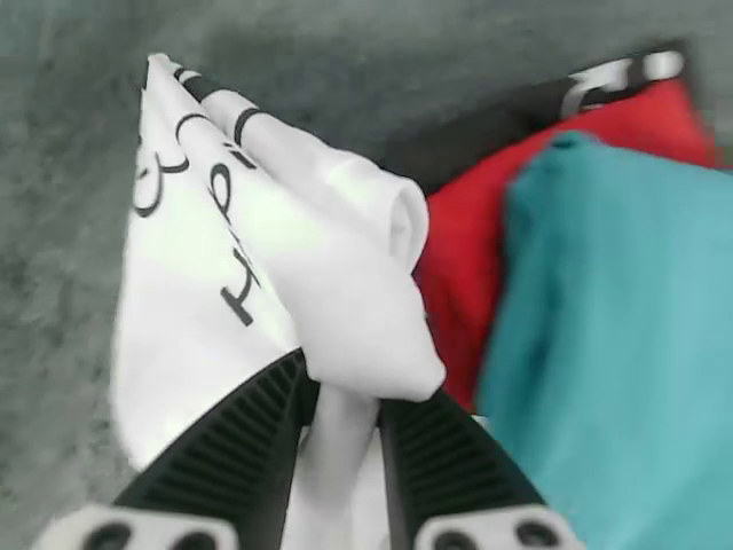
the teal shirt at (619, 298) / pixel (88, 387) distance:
22.4 cm
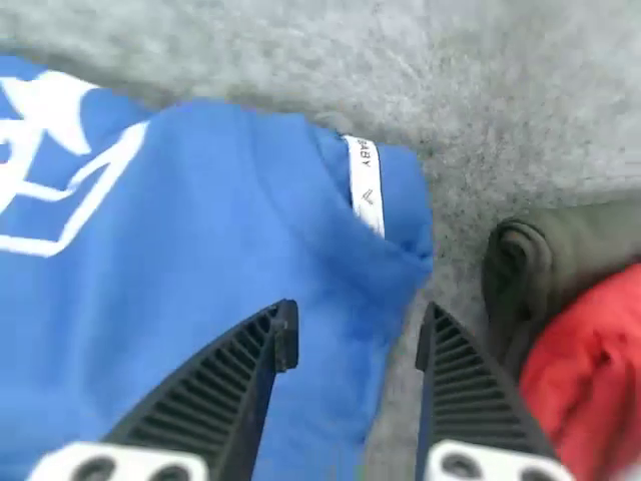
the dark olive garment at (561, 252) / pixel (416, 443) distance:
10.0 cm
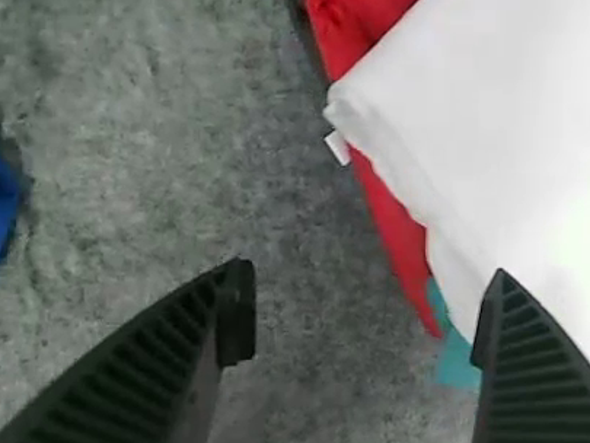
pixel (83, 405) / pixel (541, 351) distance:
6.8 cm
